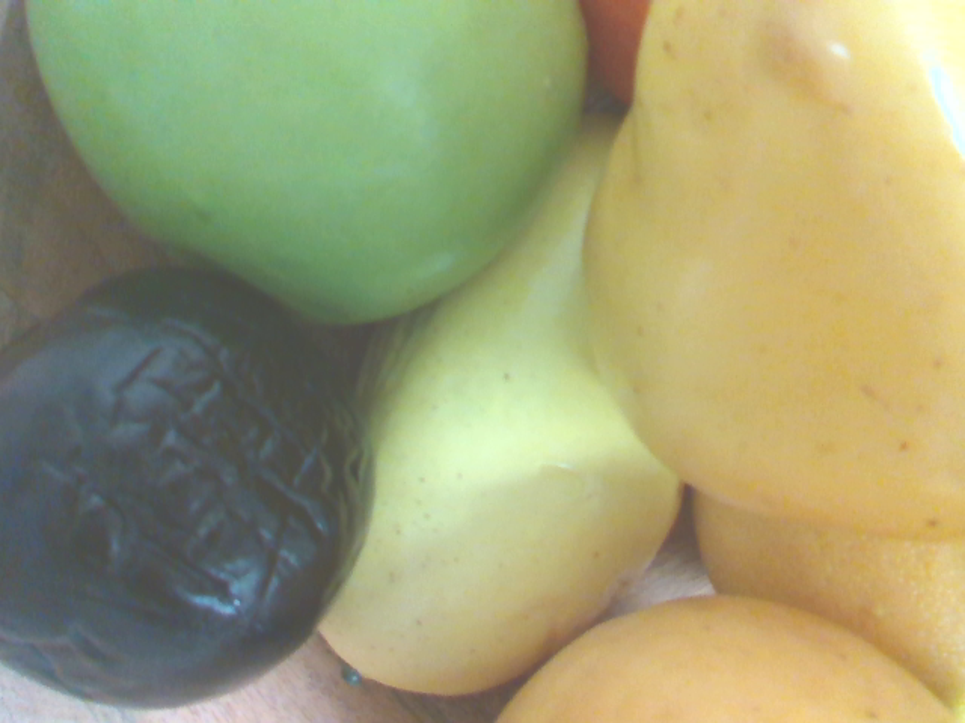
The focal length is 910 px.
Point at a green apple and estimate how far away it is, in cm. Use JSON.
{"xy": [317, 136], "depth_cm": 13.2}
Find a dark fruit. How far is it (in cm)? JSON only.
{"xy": [168, 497], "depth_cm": 12.9}
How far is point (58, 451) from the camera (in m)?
0.13
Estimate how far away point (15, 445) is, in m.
0.13
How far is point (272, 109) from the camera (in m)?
0.13
